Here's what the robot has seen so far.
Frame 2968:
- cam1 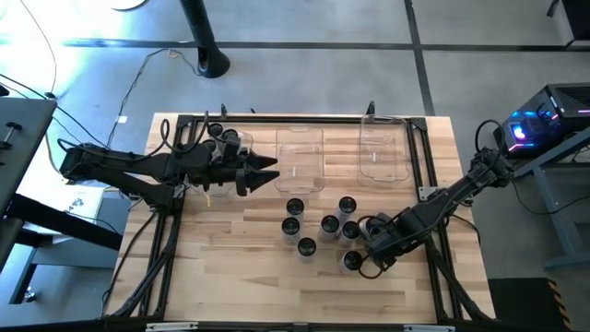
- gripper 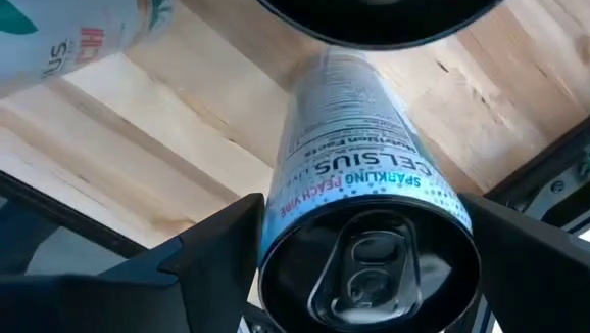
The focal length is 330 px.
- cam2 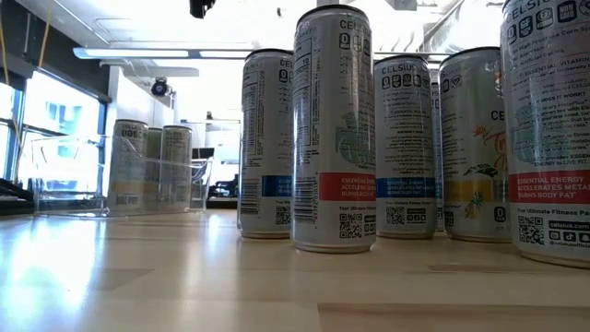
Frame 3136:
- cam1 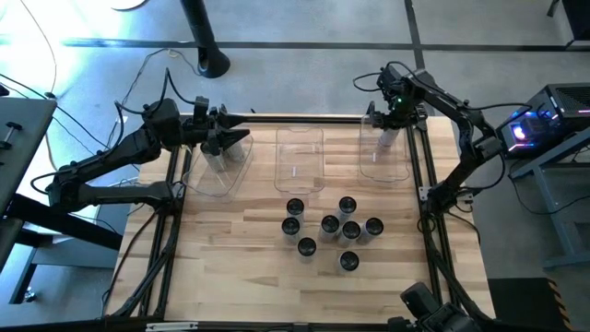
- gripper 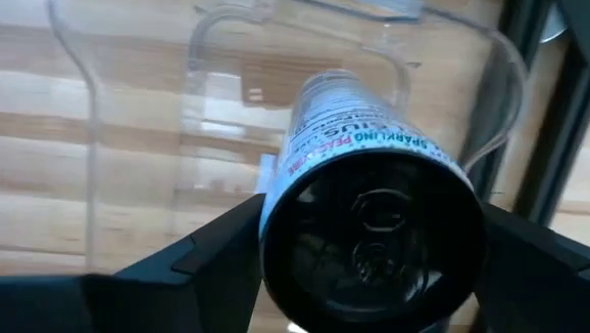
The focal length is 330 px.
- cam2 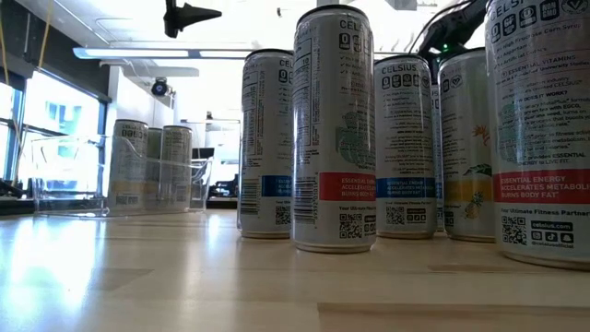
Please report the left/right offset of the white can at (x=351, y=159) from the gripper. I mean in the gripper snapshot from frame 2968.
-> Left 0.2 in.
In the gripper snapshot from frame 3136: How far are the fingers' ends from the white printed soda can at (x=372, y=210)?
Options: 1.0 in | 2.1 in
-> 1.0 in
